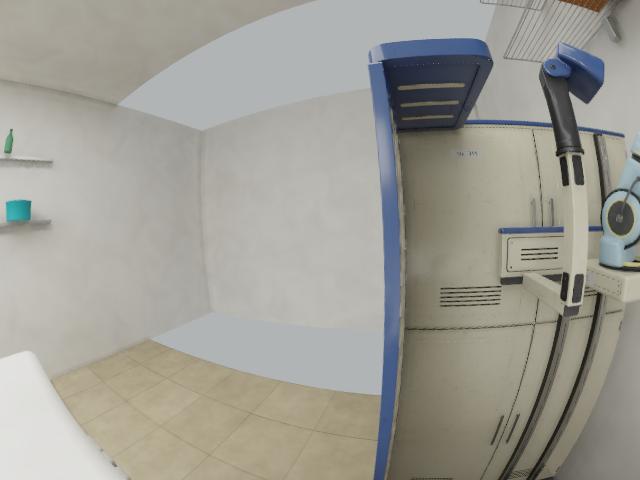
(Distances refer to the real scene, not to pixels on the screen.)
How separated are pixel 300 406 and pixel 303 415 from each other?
0.101 metres

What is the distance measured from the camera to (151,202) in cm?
262.6

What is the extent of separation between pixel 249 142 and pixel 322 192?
1206 millimetres

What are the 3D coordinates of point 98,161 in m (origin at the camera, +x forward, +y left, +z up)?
(1.910, 2.259, 0.801)

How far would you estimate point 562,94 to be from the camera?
0.730ft

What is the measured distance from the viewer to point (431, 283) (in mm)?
583

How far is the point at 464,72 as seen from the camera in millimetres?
285

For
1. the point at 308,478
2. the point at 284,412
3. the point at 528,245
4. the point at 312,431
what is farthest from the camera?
the point at 284,412

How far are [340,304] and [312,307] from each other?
344 millimetres

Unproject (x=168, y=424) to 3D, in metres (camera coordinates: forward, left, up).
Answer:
(1.198, 0.983, -1.197)

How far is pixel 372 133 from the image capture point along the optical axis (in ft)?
8.457

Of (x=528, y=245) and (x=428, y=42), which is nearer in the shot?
(x=428, y=42)

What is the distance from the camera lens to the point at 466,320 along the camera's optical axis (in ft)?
1.831

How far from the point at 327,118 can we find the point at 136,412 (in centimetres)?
328.2

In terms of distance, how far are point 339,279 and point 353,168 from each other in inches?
47.50

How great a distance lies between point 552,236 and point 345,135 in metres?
2.530

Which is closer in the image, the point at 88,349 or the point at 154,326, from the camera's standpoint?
the point at 88,349

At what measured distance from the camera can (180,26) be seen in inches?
48.32

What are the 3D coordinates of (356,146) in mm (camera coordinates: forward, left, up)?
(2650, -389, 996)

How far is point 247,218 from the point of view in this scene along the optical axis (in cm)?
318.1

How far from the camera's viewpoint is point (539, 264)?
1.447 feet

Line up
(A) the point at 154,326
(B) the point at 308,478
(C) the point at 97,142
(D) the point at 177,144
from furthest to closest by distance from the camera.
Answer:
1. (D) the point at 177,144
2. (A) the point at 154,326
3. (C) the point at 97,142
4. (B) the point at 308,478

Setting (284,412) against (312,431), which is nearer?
(312,431)
